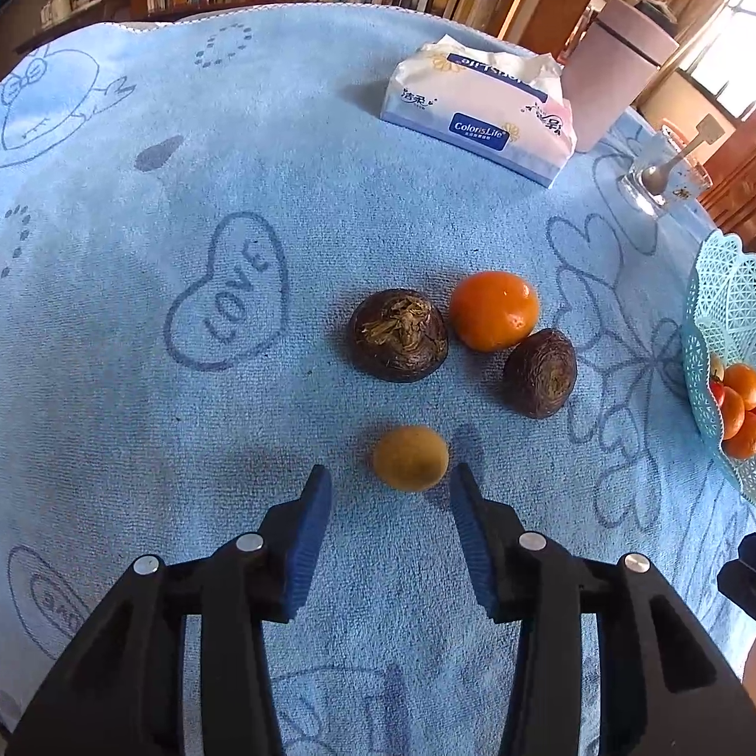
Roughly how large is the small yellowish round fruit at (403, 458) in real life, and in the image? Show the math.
True span ~ 2.8 cm
Edges: (372, 458), (448, 458)
Span in the image = 448 - 372 = 76 px
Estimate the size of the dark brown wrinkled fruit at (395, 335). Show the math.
True span ~ 3.9 cm
Edges: (351, 345), (445, 326)
Span in the image = sqrt((445 - 351)**2 + (345 - 326)**2) = 96 px
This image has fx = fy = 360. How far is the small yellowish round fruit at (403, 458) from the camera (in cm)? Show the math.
Distance = focal length * true span / span in the image = 360 * 2.8 / 76 = 13.3 cm
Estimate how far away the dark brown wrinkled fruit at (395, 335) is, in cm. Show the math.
Distance = focal length * true span / span in the image = 360 * 3.9 / 96 = 14.6 cm
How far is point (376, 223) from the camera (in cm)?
17.0
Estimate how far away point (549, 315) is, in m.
0.180
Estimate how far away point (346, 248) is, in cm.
16.4
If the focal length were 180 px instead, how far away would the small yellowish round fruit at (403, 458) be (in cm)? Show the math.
Distance = focal length * true span / span in the image = 180 * 2.8 / 76 = 6.6 cm
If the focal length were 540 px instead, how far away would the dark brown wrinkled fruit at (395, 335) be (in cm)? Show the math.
Distance = focal length * true span / span in the image = 540 * 3.9 / 96 = 21.9 cm
